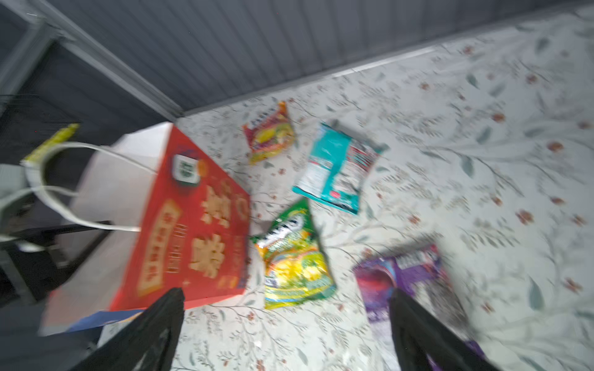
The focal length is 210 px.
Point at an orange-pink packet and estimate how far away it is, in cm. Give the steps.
Location: (268, 137)
Opposite edges: (247, 139), (290, 124)
Apparent span = √((290 − 247)² + (139 − 124)²) = 46 px
Physical span ≈ 11.9 cm
Depth = focal length × physical span ÷ apparent span = 210 × 11.9 ÷ 46 = 54.3 cm
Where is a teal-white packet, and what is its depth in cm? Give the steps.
Location: (337, 166)
Opposite edges: (323, 203), (352, 137)
Apparent span = √((352 − 323)² + (203 − 137)²) = 72 px
Physical span ≈ 13.1 cm
Depth = focal length × physical span ÷ apparent span = 210 × 13.1 ÷ 72 = 38.2 cm
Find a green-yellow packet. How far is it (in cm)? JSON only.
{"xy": [294, 260], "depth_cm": 37.3}
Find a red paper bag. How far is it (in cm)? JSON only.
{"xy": [192, 224], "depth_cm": 29.6}
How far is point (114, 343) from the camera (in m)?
0.061
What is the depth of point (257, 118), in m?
0.589
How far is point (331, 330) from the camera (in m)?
0.337
